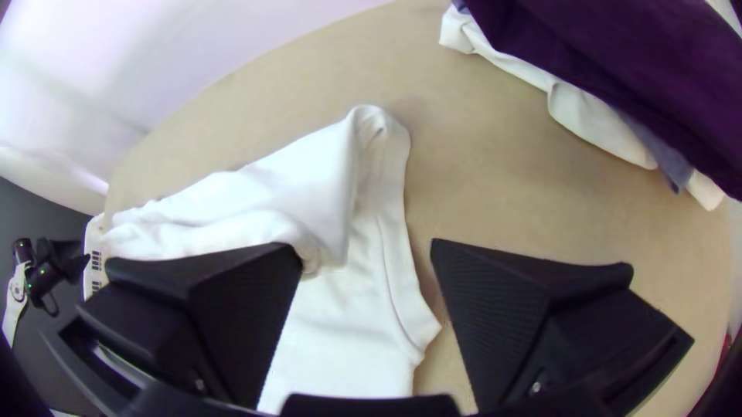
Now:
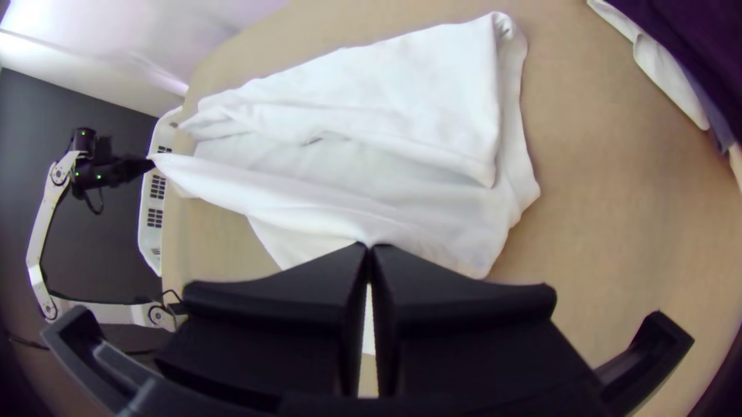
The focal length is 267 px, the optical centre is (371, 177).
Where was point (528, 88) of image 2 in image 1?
[414, 198]
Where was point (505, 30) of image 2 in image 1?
[378, 130]
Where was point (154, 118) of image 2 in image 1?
[87, 217]
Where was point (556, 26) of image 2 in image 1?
[447, 102]
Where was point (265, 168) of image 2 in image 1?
hidden
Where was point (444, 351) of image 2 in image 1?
on the gripper
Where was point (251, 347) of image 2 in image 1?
on the gripper
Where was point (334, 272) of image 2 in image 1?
on the gripper
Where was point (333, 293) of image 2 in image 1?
on the gripper
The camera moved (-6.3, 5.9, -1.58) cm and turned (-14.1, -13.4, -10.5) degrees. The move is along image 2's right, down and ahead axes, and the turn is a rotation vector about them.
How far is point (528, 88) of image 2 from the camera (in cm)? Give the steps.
Same point in image 1: (414, 198)
Lens distortion: too large to triangulate
Depth ~ 20.0 cm
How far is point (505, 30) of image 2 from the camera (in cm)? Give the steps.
Same point in image 1: (378, 130)
Lens distortion: too large to triangulate
Depth ~ 20.0 cm
